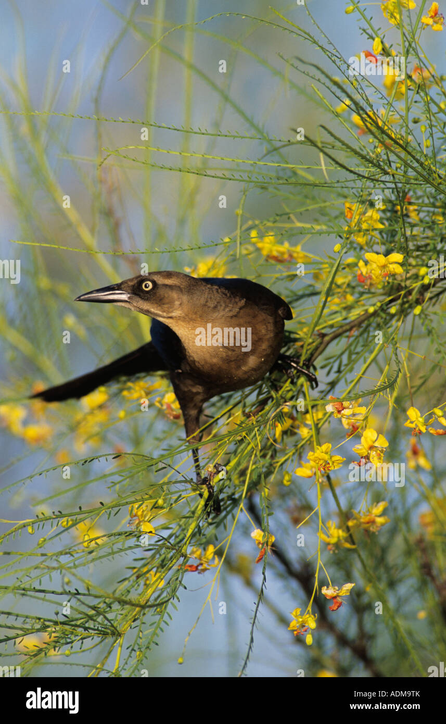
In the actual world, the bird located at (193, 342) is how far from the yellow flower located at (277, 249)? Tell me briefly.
Close to 9.2 cm.
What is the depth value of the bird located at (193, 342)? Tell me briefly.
The camera is 64.1 cm from the bird located at (193, 342).
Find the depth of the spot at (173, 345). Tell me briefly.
Maybe 66.3 cm.
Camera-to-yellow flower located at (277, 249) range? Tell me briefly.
The yellow flower located at (277, 249) sits about 58.8 cm away.
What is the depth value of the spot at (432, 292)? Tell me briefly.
Around 56.1 cm.
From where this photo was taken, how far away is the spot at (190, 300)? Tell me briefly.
Looks like 63.1 cm.
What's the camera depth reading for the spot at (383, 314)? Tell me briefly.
It's 55.2 cm away.
